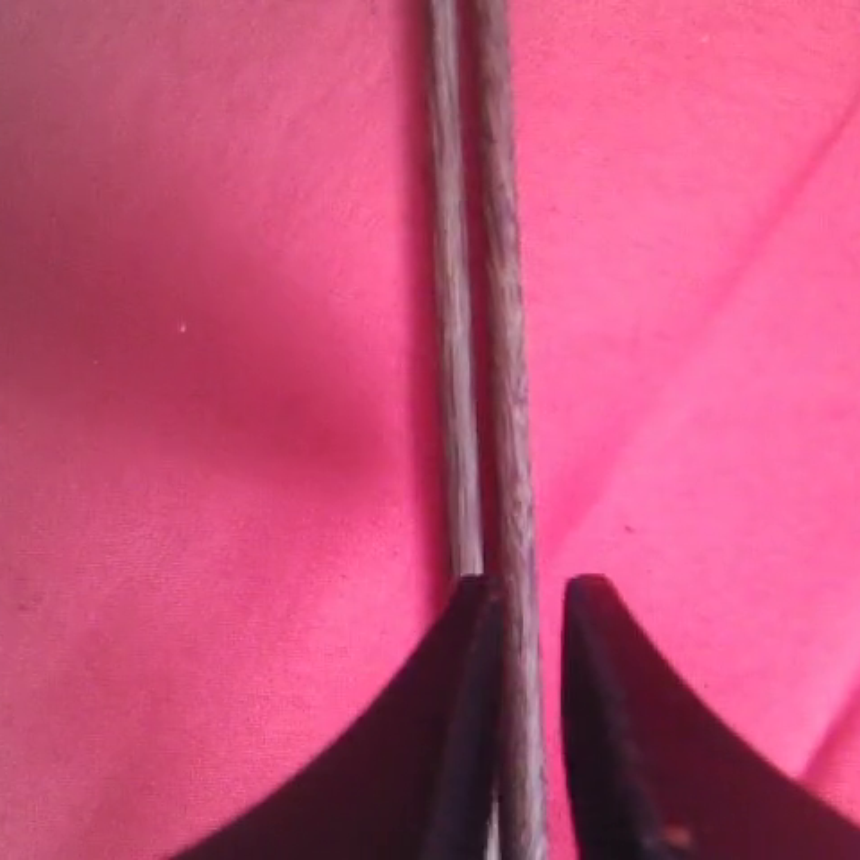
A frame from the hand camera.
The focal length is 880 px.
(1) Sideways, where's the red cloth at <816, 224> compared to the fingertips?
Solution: Right 4.8 centimetres.
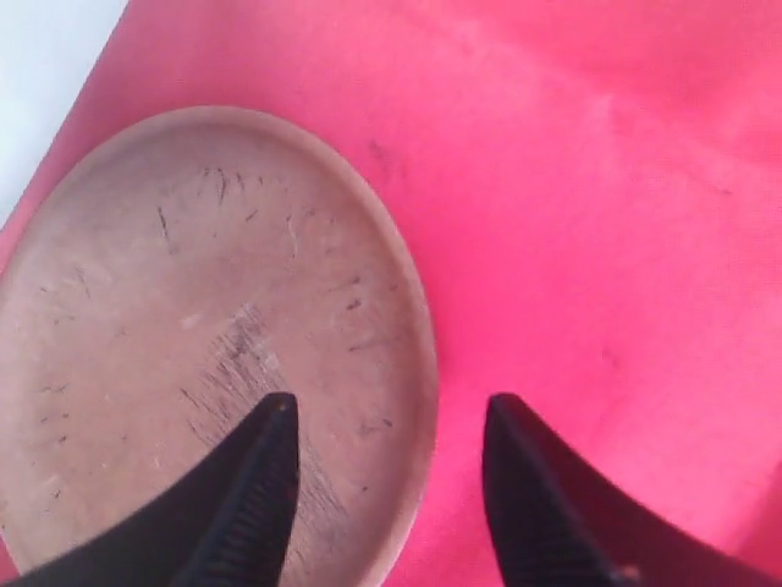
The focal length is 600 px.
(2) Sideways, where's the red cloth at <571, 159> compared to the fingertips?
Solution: Right 4.2 centimetres.
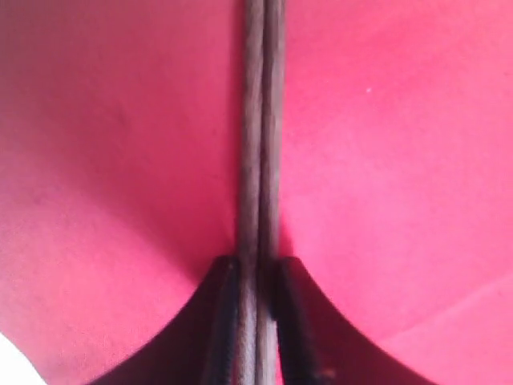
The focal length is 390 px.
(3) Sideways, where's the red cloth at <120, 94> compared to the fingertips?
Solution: Left 3.6 centimetres.
